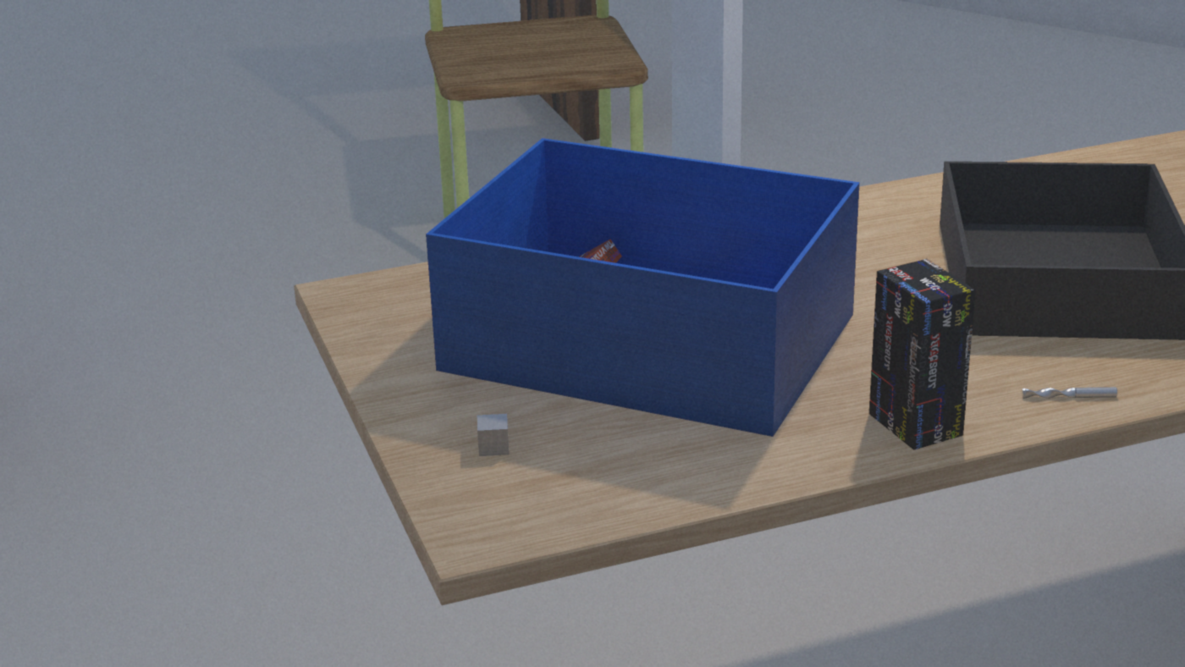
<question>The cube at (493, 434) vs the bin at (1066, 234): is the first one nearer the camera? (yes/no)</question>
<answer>yes</answer>
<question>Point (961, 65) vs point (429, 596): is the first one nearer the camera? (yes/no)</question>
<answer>no</answer>
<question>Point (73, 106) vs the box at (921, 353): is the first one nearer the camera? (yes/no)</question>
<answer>no</answer>
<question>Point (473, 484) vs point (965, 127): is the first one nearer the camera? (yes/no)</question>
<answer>yes</answer>
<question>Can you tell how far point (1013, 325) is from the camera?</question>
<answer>204 cm</answer>
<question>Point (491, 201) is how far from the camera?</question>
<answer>206 cm</answer>
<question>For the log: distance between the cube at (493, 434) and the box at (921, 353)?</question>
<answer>44 cm</answer>
